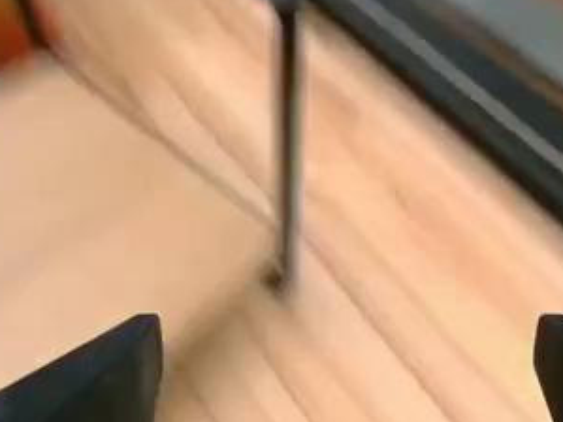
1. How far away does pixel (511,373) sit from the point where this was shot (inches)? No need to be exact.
It's about 12 in away.
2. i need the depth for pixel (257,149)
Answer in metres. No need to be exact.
Its depth is about 0.39 m.
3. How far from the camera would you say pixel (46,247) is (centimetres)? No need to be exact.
30 cm.
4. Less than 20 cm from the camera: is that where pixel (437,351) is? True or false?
False.
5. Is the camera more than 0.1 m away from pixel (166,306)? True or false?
True.
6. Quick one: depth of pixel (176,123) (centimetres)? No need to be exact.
Close to 40 cm.
